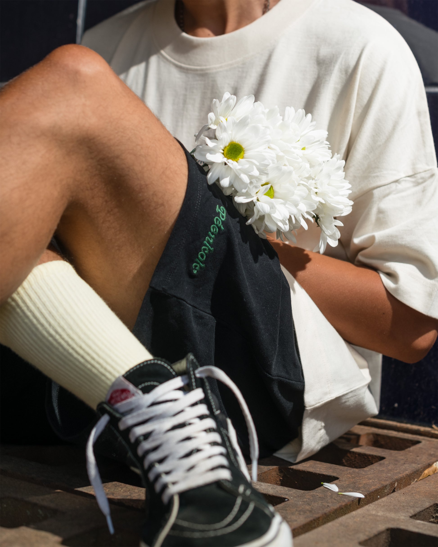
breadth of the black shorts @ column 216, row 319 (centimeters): 35.2
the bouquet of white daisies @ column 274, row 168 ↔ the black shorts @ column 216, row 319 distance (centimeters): 18.9
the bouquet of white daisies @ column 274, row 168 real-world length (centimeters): 20.2
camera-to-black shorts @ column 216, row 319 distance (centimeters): 100.1
